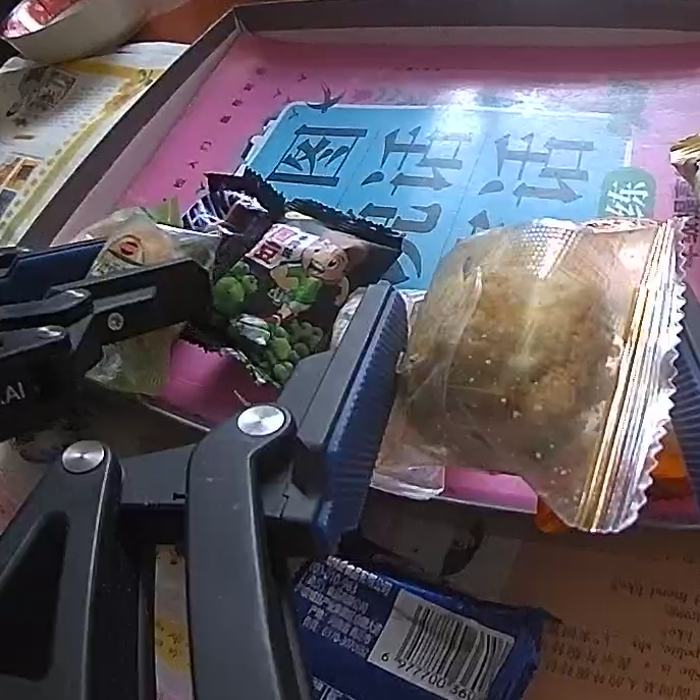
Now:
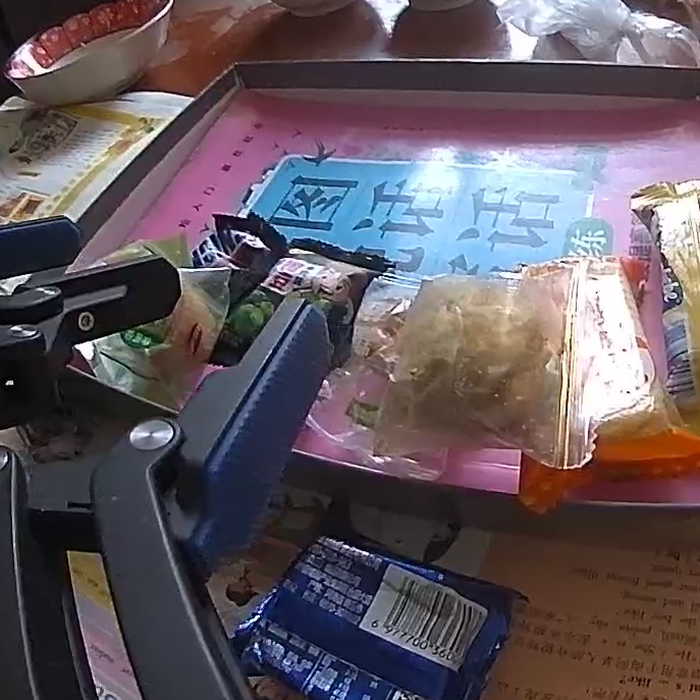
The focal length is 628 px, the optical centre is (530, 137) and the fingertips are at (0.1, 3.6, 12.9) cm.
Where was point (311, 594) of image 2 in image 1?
[312, 622]
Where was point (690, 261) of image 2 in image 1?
out of view
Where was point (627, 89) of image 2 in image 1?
[666, 21]
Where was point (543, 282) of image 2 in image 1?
[577, 244]
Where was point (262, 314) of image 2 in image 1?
[244, 289]
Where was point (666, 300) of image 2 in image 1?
out of view
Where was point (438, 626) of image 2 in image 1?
[457, 661]
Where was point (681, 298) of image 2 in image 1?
out of view
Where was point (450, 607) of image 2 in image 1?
[472, 640]
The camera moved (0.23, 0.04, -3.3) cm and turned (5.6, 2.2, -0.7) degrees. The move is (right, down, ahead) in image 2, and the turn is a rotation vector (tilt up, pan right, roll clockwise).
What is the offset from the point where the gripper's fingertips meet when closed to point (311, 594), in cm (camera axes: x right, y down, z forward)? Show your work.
In image 1: (312, 622)
Lens distortion: too large to triangulate
Estimated depth ≈ 12.8 cm
Right of the camera ≈ -5.9 cm
Down from the camera ≈ 12.3 cm
From the fingertips = (right, down, depth) − fingertips = (-5.9, 12.3, 12.8) − (0.1, 3.6, 12.9) = (-6.0, 8.7, -0.1) cm
Between the fingers? no
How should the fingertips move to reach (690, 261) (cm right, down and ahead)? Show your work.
In image 1: out of view, so can't triangulate
Estimated depth ≈ 20.4 cm
Right of the camera ≈ 5.4 cm
Down from the camera ≈ 4.2 cm
From the fingertips = (right, down, depth) − fingertips = (5.4, 4.2, 20.4) − (0.1, 3.6, 12.9) = (5.3, 0.6, 7.5) cm
Between the fingers? no
